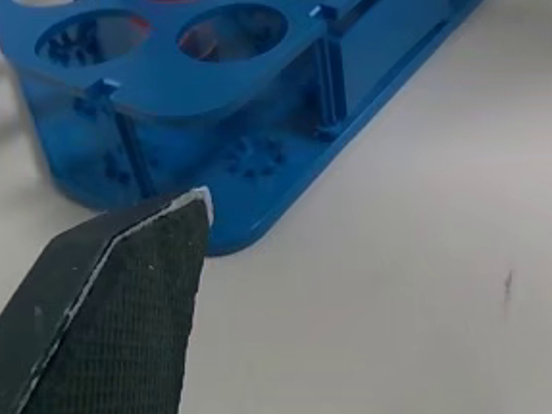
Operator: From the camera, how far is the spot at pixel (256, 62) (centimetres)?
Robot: Depth: 18.2 cm.
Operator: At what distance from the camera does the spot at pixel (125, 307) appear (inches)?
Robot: The depth is 3.1 in.
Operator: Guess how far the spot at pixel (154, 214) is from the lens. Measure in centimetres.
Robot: 8.9 cm, roughly.
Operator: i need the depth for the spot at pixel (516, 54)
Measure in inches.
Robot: Estimated at 9.7 in.
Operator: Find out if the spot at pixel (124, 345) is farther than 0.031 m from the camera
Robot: Yep.
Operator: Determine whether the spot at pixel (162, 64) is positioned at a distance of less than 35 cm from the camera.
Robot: Yep.
